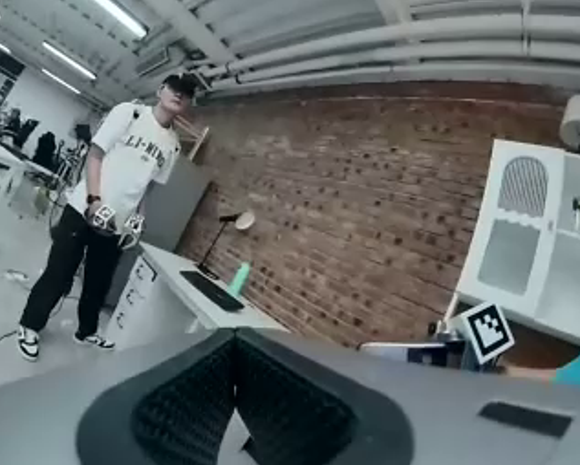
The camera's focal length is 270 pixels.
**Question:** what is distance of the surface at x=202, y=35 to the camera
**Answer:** 238.3 centimeters

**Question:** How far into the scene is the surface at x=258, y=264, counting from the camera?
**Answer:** 192.8 centimeters

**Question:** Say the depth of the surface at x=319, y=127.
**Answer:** 205.6 centimeters

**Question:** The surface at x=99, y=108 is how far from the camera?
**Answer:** 467.0 centimeters

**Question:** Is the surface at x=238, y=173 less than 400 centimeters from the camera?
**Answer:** Yep

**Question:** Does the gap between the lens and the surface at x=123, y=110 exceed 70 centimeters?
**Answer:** Yep

